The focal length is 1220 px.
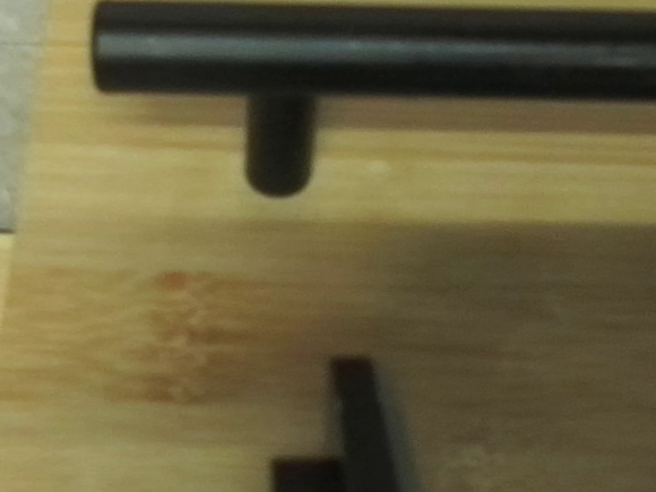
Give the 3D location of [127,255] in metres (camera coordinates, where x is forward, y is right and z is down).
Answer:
(0.176, -0.029, 0.001)

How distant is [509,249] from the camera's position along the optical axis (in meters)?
0.180

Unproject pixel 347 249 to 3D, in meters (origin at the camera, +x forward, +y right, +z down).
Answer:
(0.179, 0.003, 0.001)

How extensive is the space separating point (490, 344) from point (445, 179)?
0.029 meters

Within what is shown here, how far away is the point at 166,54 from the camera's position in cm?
16.2

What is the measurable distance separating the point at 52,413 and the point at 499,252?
0.223 ft

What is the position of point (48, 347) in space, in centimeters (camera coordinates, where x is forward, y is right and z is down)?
(16.7, -3.9, 1.4)

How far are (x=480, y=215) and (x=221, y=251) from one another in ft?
0.127

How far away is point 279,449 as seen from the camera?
0.525 feet

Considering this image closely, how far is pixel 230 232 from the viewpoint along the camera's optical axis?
0.179m

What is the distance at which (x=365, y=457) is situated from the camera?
0.126 m

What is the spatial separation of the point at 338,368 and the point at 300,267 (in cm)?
3.8

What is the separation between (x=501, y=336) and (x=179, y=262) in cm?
4.7

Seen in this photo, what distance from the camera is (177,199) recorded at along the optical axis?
182 mm

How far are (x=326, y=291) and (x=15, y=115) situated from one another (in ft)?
0.511

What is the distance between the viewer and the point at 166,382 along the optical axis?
16.5 centimetres

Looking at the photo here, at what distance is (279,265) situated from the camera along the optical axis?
177mm

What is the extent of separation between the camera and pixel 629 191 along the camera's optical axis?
18.7cm
